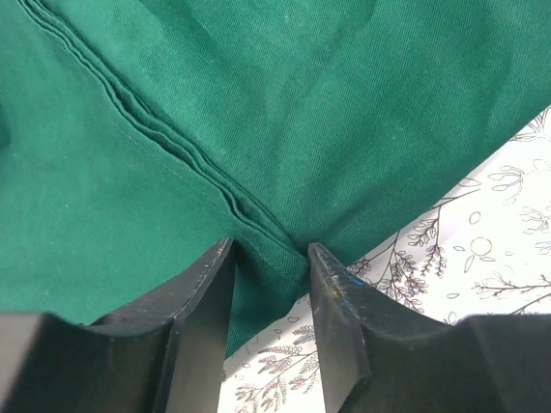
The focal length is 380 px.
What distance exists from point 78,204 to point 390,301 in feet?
0.638

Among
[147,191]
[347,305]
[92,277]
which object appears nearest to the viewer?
[347,305]

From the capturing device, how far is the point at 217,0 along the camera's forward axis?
15.5cm

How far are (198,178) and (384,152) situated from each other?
7.1cm

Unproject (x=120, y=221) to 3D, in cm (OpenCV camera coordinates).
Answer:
(-8.4, 0.8, 20.4)

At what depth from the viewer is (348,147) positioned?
0.141m

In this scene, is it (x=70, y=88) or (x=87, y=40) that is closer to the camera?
(x=87, y=40)

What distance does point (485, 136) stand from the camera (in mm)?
140

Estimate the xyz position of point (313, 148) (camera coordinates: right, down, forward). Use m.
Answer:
(0.014, -0.022, 0.141)

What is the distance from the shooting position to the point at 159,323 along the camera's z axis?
0.066m

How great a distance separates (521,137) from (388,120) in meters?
0.070

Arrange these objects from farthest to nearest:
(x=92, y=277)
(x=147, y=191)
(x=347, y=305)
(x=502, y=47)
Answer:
1. (x=92, y=277)
2. (x=147, y=191)
3. (x=502, y=47)
4. (x=347, y=305)

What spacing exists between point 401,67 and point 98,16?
4.87 inches

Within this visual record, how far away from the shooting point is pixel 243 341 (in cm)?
16.8

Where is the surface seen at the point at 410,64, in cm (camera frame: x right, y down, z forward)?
(5.0, -5.3, 14.1)

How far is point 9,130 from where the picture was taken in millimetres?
242

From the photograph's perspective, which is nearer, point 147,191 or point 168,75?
point 168,75

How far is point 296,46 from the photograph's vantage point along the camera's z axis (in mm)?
150

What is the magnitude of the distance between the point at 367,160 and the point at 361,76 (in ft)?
0.105

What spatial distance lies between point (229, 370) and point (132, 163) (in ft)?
0.469

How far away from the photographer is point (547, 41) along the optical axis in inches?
5.30

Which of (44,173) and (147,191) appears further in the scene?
(44,173)

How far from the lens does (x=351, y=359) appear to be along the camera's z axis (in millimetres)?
69
